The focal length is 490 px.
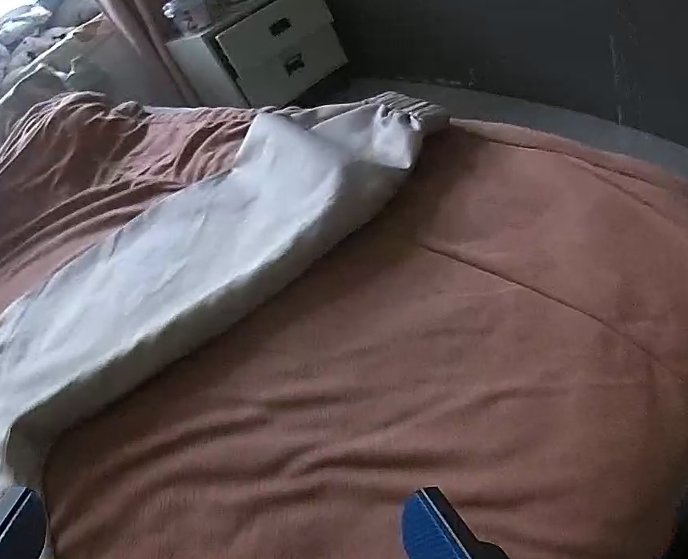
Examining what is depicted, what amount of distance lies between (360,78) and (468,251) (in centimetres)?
136.6

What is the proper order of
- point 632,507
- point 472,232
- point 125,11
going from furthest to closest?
point 125,11
point 472,232
point 632,507

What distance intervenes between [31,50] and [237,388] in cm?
167.0

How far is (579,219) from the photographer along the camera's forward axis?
34.3 centimetres

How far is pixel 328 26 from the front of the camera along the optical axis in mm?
1432

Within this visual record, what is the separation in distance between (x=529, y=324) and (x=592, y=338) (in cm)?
4.3

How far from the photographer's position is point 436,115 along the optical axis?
18.10 inches

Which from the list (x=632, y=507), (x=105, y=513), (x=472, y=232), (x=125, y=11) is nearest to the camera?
(x=632, y=507)

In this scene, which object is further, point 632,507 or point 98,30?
point 98,30

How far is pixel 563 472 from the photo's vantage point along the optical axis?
0.225 metres

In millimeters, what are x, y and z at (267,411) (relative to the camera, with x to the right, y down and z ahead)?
(-49, 85, 316)

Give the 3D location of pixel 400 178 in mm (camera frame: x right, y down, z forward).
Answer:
(50, -85, 423)

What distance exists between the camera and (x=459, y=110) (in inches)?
50.47

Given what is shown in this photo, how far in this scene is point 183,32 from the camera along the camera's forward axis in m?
1.370

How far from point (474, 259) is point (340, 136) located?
0.673ft

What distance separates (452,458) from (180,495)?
0.170 m

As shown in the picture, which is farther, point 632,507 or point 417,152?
point 417,152

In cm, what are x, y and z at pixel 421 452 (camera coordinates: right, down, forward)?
(4.5, 9.1, 26.1)

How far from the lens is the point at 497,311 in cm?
31.6

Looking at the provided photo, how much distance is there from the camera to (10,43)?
132.6 cm

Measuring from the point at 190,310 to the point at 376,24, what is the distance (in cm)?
133.1

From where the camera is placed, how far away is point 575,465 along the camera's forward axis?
0.737 ft

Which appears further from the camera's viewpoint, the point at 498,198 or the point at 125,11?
the point at 125,11
